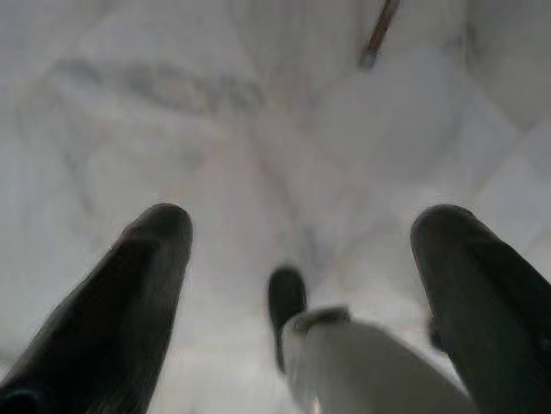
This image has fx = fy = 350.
the spot at <253, 168> depth (from camera): 61 centimeters
the spot at <209, 260> camera distance: 61 centimeters
depth of the spot at <101, 213>: 61 centimeters
the spot at <358, 270> distance to camera: 61 centimeters
direct distance the spot at <101, 213>–the spot at <358, 270>: 46 centimeters
line length the spot at <192, 376> to the spot at <67, 243>: 32 centimeters
the spot at <36, 178> camera depth: 60 centimeters
